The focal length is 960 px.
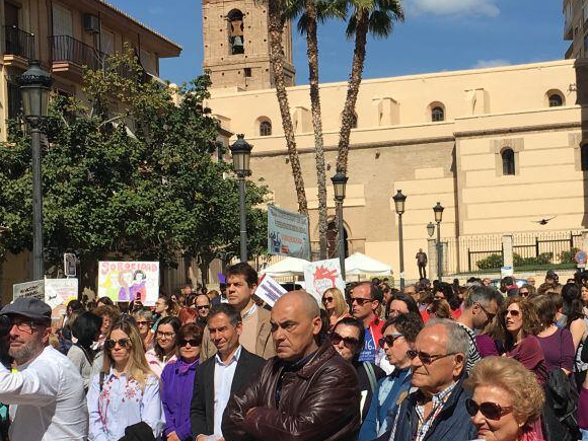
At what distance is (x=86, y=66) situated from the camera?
3483cm

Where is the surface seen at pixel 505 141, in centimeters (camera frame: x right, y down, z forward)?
(1124, -421, 5074)

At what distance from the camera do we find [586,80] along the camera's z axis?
5322 cm

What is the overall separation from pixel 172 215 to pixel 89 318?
19363 mm

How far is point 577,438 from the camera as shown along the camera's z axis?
8154mm

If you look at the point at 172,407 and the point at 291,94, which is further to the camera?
the point at 291,94

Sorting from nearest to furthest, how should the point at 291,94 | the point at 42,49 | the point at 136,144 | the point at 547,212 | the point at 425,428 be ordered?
the point at 425,428, the point at 136,144, the point at 42,49, the point at 547,212, the point at 291,94

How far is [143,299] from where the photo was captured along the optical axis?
52.3 feet

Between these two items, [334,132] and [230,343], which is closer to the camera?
[230,343]

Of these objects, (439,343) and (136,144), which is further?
(136,144)

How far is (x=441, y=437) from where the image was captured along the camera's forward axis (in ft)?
12.2

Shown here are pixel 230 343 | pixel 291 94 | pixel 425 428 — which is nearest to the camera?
pixel 425 428

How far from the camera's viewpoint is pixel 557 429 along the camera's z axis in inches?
237

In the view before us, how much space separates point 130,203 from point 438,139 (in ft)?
97.2

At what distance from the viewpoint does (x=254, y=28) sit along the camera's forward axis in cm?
6965

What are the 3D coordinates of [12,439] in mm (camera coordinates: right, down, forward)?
(-1346, 1052, 4649)

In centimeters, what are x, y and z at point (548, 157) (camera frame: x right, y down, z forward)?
(1332, -330, 4963)

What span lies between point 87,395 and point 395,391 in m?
2.75

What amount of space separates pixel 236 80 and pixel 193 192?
41.1m

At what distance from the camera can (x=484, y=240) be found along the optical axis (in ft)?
154

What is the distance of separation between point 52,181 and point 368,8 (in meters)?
12.9

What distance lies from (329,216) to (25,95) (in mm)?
39694

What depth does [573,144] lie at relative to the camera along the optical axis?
4915cm
